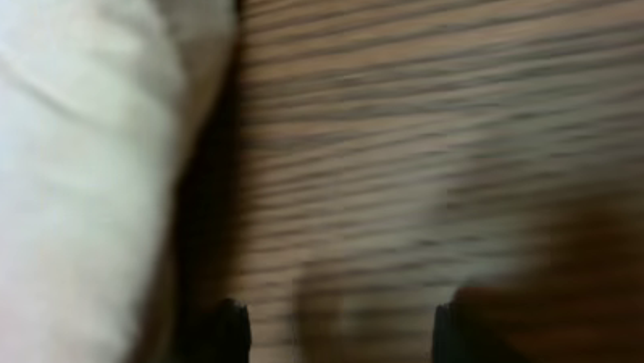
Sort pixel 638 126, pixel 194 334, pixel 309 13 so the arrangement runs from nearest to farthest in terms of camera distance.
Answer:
pixel 194 334 → pixel 638 126 → pixel 309 13

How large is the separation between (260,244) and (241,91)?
0.04 metres

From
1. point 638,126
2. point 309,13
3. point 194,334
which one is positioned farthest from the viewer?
point 309,13

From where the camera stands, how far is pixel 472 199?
11.3cm

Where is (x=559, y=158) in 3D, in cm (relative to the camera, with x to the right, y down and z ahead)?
(4.9, -0.5, 10.7)

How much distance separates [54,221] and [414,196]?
3.11 inches

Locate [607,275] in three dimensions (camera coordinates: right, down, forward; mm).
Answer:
(56, 18, 103)

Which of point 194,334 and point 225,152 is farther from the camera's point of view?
point 225,152

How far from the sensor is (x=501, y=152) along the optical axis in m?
0.11

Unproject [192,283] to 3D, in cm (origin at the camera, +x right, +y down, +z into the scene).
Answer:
(-3.2, 2.5, 13.4)

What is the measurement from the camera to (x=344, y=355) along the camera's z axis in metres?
0.12

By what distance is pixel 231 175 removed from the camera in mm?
133

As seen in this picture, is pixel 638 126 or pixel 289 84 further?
pixel 289 84

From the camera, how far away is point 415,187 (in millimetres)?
117

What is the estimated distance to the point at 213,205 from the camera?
13.4cm

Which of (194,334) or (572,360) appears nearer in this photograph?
(194,334)

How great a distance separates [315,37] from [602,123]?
6.8 cm

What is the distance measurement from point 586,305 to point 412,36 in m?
0.07

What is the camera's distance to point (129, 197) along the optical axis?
0.366 feet

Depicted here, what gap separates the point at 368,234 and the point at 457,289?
22 millimetres

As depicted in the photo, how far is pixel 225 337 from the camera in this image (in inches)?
3.26

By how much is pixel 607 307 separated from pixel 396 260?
43 mm

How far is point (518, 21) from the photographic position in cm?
11.1
